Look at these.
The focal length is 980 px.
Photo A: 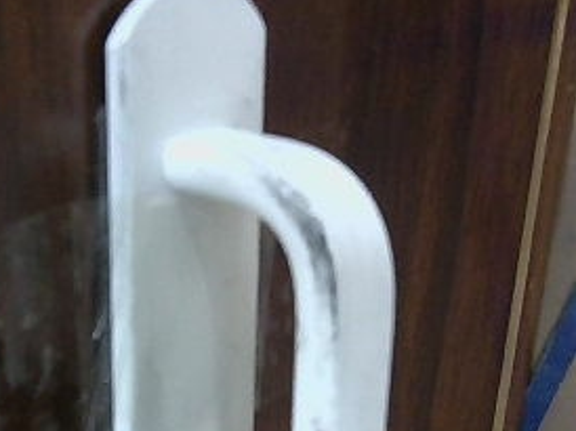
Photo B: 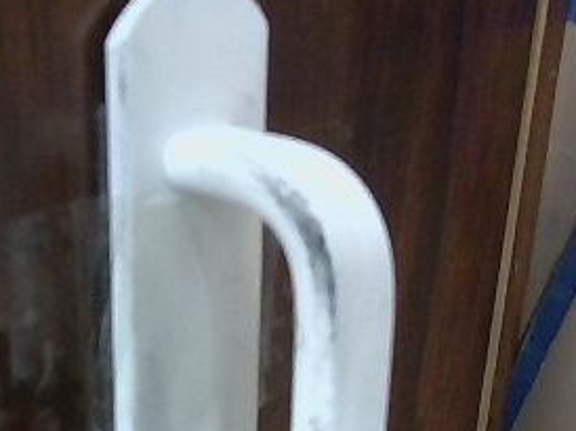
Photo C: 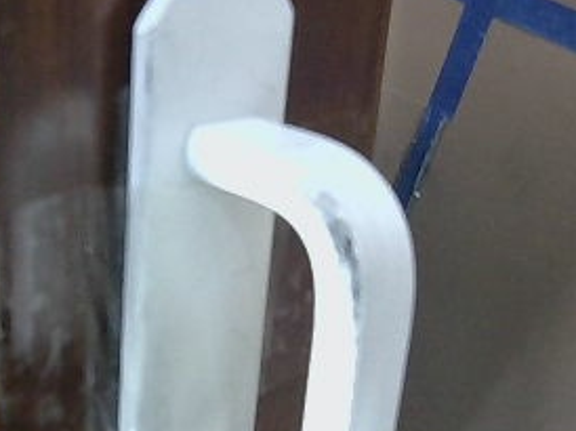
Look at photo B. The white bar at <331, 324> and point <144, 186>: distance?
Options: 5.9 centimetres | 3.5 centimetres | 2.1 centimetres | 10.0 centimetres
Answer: 3.5 centimetres
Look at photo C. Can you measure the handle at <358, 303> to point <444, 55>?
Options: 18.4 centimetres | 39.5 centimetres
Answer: 18.4 centimetres
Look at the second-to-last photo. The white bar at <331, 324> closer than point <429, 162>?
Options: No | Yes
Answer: Yes
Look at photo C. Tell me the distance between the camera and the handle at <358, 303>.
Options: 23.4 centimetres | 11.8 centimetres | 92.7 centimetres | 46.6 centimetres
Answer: 11.8 centimetres
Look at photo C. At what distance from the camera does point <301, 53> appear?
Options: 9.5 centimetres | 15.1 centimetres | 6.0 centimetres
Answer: 15.1 centimetres
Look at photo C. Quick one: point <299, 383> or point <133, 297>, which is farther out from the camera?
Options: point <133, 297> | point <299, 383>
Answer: point <299, 383>
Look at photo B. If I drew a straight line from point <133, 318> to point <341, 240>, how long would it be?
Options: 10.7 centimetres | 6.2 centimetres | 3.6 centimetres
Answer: 3.6 centimetres
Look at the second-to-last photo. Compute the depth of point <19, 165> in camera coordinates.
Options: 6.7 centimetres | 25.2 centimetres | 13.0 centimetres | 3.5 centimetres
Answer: 13.0 centimetres
